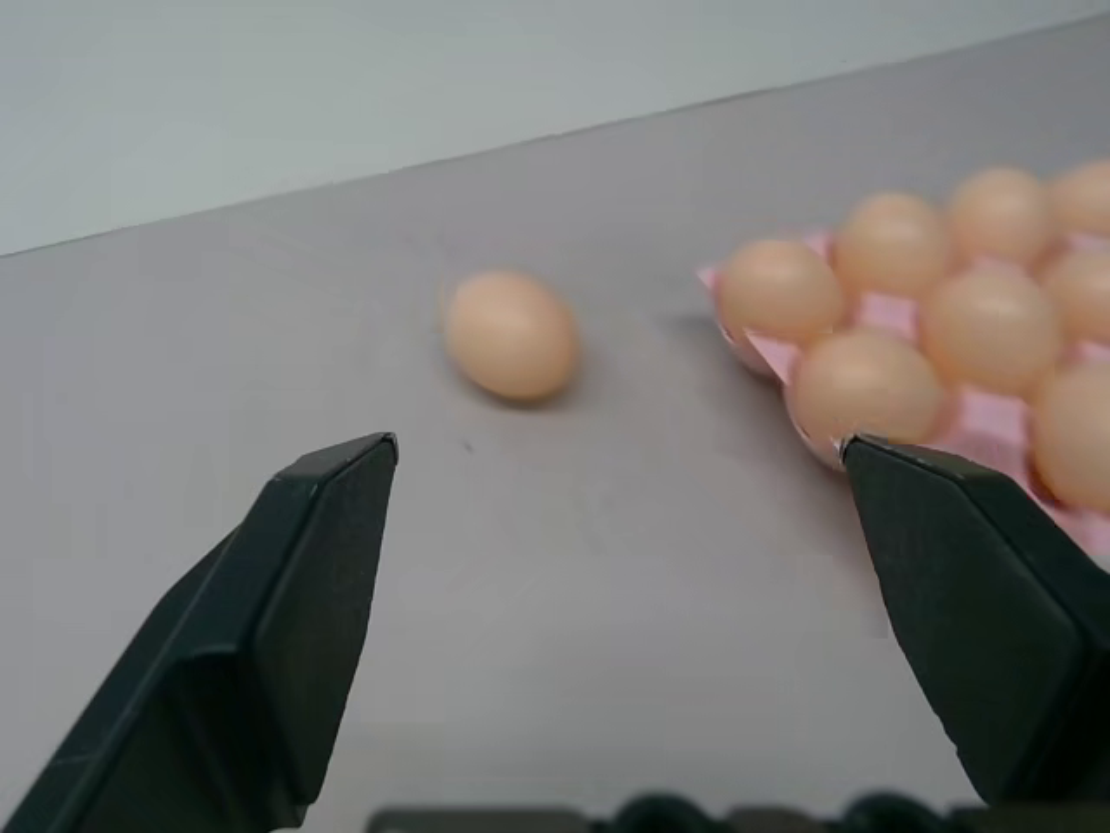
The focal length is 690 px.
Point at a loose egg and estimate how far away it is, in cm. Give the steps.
Location: (510, 335)
Endpoints: (444, 337), (580, 337)
Size in pixels = 580 − 444 = 136 px
Physical size ≈ 4.2 cm
Distance from the camera = focal length × physical size / size in pixels = 690 × 4.2 / 136 = 21.3 cm
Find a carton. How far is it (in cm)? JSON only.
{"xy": [772, 356], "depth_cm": 20.9}
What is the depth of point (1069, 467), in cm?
17.9
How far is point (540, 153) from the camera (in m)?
0.337
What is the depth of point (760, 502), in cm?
20.8
